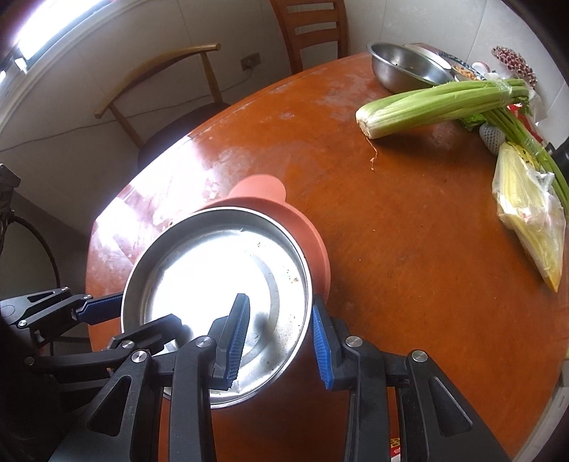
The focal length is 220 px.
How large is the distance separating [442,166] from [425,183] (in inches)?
2.00

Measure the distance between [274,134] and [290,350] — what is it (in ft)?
0.758

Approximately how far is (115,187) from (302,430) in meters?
1.036

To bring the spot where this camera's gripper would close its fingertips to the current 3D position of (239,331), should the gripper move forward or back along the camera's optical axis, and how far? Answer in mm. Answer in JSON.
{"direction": "back", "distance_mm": 39}

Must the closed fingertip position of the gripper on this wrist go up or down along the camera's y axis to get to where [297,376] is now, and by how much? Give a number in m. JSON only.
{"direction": "down", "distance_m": 0.074}

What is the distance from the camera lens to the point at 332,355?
2.87 inches

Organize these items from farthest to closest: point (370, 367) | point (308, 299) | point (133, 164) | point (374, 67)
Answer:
point (133, 164)
point (374, 67)
point (308, 299)
point (370, 367)

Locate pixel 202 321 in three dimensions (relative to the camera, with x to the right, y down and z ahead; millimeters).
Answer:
(-53, 53, 136)

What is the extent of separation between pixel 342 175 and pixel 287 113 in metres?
0.123

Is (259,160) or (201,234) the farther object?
(259,160)

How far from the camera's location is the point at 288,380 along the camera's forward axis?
15.6 centimetres

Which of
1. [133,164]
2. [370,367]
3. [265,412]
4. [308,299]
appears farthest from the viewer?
[133,164]

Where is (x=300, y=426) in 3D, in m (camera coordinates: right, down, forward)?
(0.017, 0.159, 0.140)

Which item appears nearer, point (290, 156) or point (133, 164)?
point (290, 156)

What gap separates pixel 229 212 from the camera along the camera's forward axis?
15.3 cm

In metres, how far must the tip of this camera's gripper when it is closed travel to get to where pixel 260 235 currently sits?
0.049

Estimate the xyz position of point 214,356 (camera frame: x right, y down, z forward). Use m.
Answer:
(-0.025, 0.043, 0.072)

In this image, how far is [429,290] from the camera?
0.560ft

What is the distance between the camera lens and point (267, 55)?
831mm

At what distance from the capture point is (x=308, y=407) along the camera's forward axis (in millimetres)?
147

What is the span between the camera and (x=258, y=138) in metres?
0.242

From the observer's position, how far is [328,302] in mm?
176

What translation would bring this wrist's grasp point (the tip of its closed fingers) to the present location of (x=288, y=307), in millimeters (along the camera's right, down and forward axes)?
(3, 3, 0)

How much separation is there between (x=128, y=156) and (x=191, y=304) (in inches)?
35.03

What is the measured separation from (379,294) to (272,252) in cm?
10.3

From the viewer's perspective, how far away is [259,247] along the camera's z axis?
14.9cm

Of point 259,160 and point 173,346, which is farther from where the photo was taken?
point 259,160
